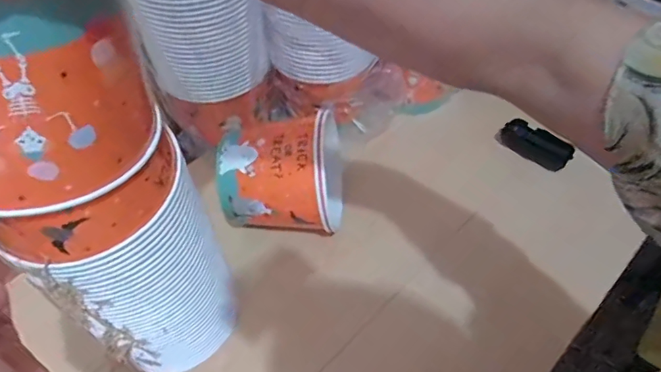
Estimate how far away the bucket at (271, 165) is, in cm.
65.6
